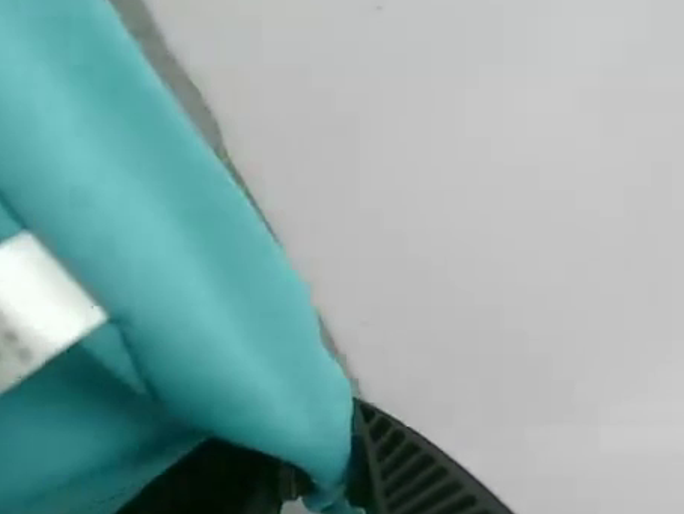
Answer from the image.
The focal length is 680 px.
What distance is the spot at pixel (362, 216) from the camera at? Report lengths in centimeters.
54.6 cm.
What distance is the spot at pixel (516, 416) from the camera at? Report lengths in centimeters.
63.7 cm.
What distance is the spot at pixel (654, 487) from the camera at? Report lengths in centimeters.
60.4 cm.
